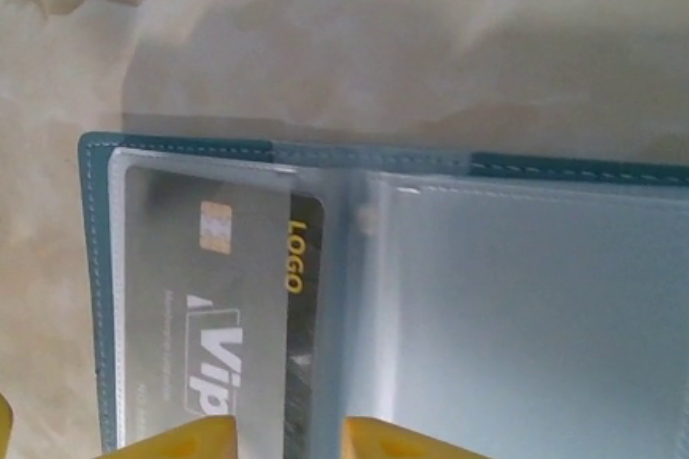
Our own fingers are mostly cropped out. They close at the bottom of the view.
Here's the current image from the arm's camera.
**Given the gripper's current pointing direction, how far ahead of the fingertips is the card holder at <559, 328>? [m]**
It's 0.018 metres.

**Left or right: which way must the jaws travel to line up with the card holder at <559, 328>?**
It's right for the card holder at <559, 328>.

